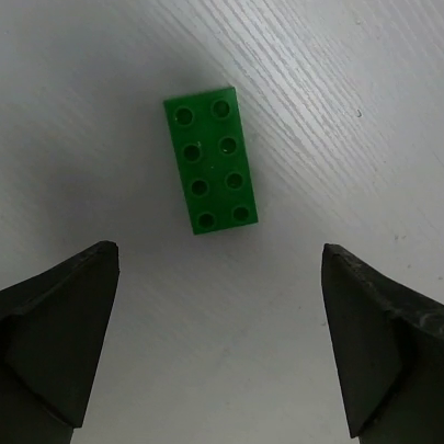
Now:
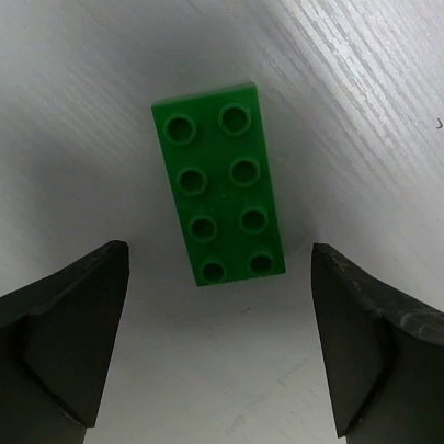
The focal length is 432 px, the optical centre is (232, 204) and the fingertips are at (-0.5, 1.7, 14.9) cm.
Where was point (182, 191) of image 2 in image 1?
[185, 161]
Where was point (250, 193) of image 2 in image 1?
[232, 161]
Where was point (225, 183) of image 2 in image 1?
[215, 154]
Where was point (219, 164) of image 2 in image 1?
[211, 141]
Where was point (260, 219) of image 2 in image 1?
[239, 180]
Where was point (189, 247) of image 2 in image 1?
[188, 202]
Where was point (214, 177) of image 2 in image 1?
[207, 150]
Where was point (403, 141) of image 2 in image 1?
[336, 126]
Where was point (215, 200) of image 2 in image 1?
[207, 167]
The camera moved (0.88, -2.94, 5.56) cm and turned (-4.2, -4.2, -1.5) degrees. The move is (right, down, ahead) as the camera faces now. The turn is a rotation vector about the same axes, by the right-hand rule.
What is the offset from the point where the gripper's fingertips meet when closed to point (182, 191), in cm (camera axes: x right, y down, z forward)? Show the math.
Match in image 1: (185, 161)
Lens distortion: small
With the camera's turn undone = (185, 161) rotated by (4.2, 4.2, 1.5) degrees = (218, 128)
Parallax in y = 128 - 191 = -63 px
Pixels from centre = 128 - 204 = -76 px
Depth = (focal length * move down - pixels from centre * move ahead) / parallax = (432 * (-2.94) - (-76) * 5.56) / (-63) = (-1270.08 - (-422.56)) / (-63) = -847.52 / (-63) = 13.5 cm
Right of the camera = (x - centre x) * depth / focal length = (182 - 232) * 13.5 / 432 = -1.6 cm
Down from the camera = (y - centre y) * depth / focal length = (191 - 204) * 13.5 / 432 = -0.4 cm
From the fingertips = (right, down, depth) - fingertips = (-1.6, -0.4, 13.5) - (-0.5, 1.7, 14.9) = (-1.1, -2.1, -1.4) cm
Would closing now pinch that exact spot? no
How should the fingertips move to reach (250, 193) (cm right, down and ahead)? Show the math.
Match in image 1: (232, 161)
Lens distortion: small
With the camera's turn undone = (232, 161) rotated by (4.2, 4.2, 1.5) degrees = (265, 129)
Parallax in y = 129 - 193 = -64 px
Pixels from centre = 129 - 204 = -75 px
Depth = (focal length * move down - pixels from centre * move ahead) / parallax = (432 * (-2.94) - (-75) * 5.56) / (-64) = (-1270.08 - (-417)) / (-64) = -853.08 / (-64) = 13.3 cm
Right of the camera = (x - centre x) * depth / focal length = (250 - 232) * 13.3 / 432 = 0.6 cm
Down from the camera = (y - centre y) * depth / focal length = (193 - 204) * 13.3 / 432 = -0.3 cm
From the fingertips = (right, down, depth) - fingertips = (0.6, -0.3, 13.3) - (-0.5, 1.7, 14.9) = (1.1, -2.0, -1.6) cm
Would closing now pinch that exact spot? no
